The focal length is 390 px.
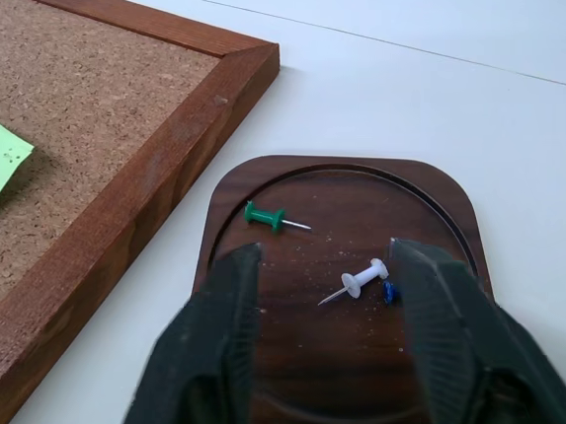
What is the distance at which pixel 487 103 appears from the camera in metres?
0.170

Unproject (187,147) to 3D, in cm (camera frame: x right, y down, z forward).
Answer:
(-3.5, -2.4, 14.1)

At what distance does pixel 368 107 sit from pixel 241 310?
125 millimetres

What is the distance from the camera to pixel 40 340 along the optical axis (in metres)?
0.107

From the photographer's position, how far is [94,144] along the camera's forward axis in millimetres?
147

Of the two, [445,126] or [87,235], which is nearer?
[87,235]

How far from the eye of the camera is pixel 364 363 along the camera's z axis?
0.106m

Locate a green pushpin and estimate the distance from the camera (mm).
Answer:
(266, 216), 128 mm

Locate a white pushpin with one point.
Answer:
(359, 281)

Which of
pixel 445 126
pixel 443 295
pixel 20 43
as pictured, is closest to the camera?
pixel 443 295

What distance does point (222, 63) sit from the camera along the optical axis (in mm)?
166

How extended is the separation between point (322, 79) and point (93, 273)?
0.125 meters

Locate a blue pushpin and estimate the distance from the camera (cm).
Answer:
[390,292], 11.4 cm

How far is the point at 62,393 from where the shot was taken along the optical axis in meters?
0.110

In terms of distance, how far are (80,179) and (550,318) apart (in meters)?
0.163

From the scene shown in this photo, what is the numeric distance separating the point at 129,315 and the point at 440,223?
0.341 feet

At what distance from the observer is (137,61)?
0.173 meters

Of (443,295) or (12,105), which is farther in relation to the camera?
(12,105)

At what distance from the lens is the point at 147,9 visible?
19.0 centimetres

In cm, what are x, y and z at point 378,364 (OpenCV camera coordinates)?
(2.6, 4.2, 10.6)
